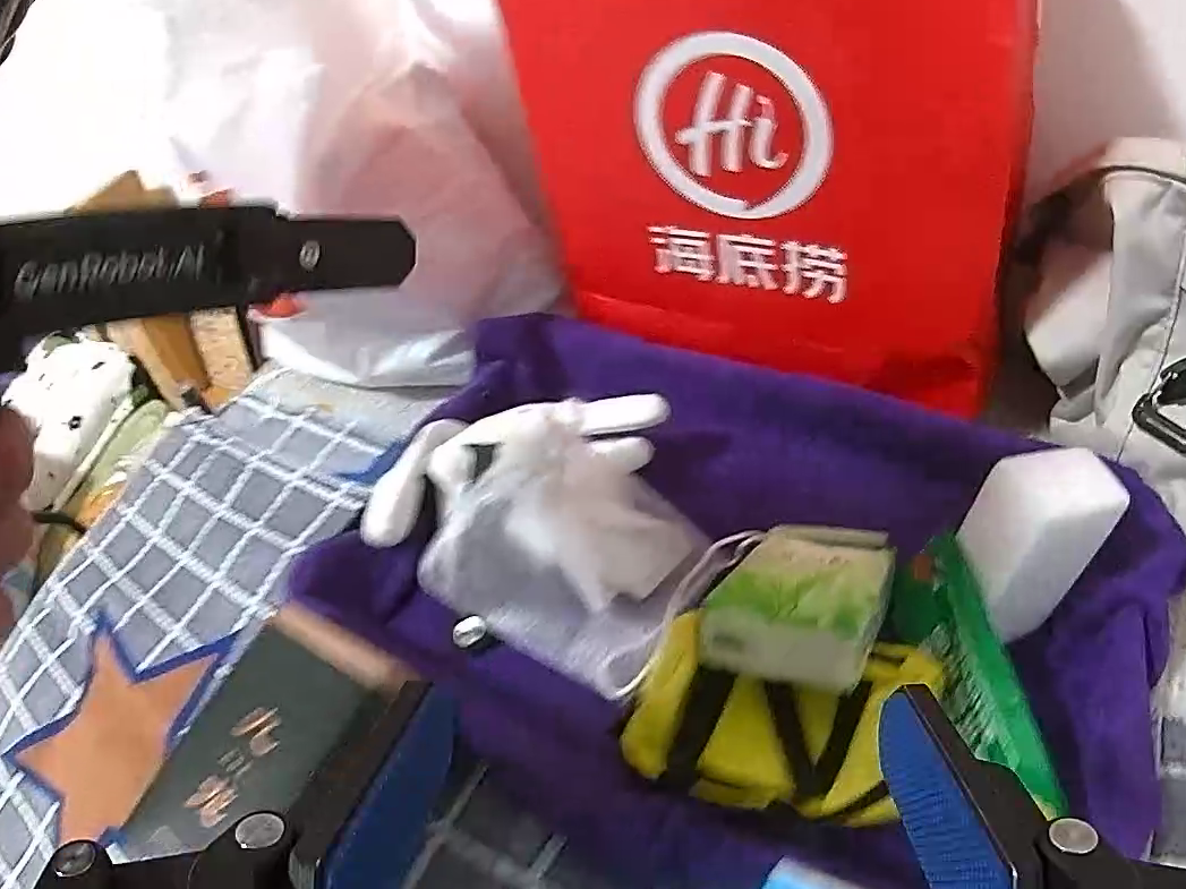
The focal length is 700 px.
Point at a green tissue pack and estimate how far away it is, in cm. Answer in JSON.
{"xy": [800, 609], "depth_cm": 22.6}
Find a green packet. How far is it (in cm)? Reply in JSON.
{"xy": [938, 609], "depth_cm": 23.8}
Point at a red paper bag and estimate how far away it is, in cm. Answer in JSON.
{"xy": [775, 62], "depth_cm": 22.4}
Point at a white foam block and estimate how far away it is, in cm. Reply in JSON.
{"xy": [1046, 512], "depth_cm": 19.5}
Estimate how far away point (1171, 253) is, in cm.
21.2
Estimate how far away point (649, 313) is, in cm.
35.7
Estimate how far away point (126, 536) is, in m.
0.368
